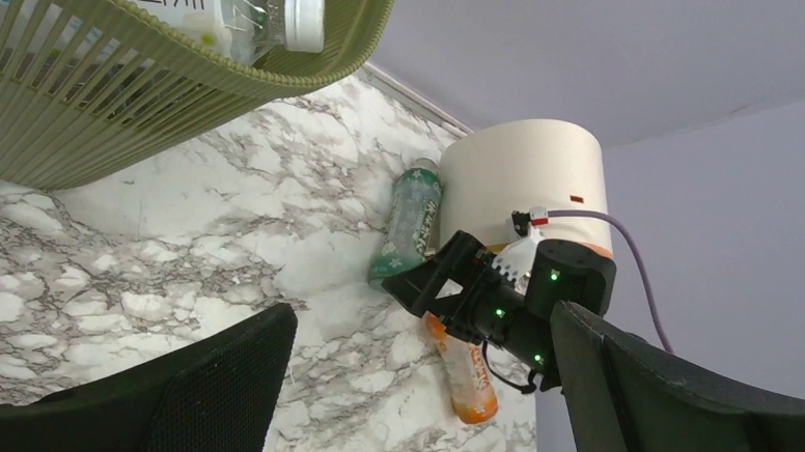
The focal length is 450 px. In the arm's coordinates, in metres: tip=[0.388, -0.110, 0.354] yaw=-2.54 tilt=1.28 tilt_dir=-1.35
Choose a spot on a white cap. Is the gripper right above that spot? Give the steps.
White cap: pixel (306, 41)
Where the gripper would land: (97, 338)
Error right in the image ≈ -0.007 m (as if seen from straight overhead; perspective puts the point's pixel right of the landing spot)
Error up in the image ≈ 0.131 m
Image right, in the arm's axes = (cos(yaw), sin(yaw)) = (cos(-2.54), sin(-2.54)) = (-0.824, -0.566)
Image up, in the arm's axes = (-sin(yaw), cos(yaw)) = (0.566, -0.824)
Move = error right · image right + error up · image up = -0.007 · (-0.824, -0.566) + 0.131 · (0.566, -0.824) = (0.080, -0.104) m
Target = tip + move = (0.388, -0.110) + (0.080, -0.104) = (0.468, -0.214) m
Distance to move = √(0.080² + (-0.104)²) = 0.131 m
Lined up (within 0.02 m)? 0.131 ≥ 0.02, so no
